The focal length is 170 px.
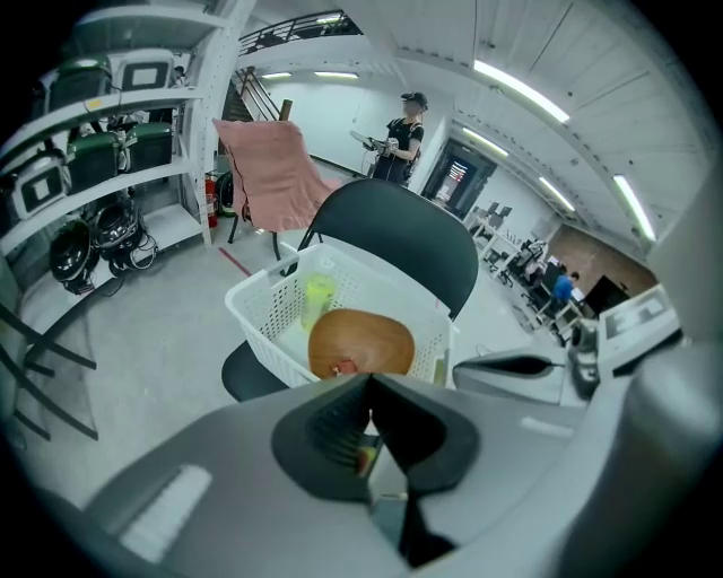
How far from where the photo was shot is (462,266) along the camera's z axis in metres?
0.370

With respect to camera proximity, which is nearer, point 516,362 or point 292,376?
point 516,362

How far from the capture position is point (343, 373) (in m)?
0.363

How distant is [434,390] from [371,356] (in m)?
0.368

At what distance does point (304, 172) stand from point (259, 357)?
0.797 metres

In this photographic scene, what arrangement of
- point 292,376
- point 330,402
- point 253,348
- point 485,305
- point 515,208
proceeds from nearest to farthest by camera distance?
point 330,402 → point 292,376 → point 253,348 → point 485,305 → point 515,208

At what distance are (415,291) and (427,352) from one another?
1221mm

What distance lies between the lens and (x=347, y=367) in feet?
1.235

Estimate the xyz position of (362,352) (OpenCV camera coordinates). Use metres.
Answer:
(-0.013, 0.165, 0.415)

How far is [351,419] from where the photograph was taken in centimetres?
7.2

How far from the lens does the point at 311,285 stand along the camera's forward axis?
12.81 inches

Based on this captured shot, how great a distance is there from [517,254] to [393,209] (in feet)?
12.590

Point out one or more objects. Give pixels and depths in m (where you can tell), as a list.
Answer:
- pink cloth (277, 169): 0.633 m
- person (403, 130)

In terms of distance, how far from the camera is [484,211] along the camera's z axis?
369.1 centimetres

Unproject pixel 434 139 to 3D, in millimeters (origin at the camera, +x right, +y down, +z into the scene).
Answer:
(1461, -3248, 2858)

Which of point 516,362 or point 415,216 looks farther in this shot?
point 415,216

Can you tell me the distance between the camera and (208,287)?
0.784 meters

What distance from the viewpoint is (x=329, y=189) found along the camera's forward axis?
0.943 m
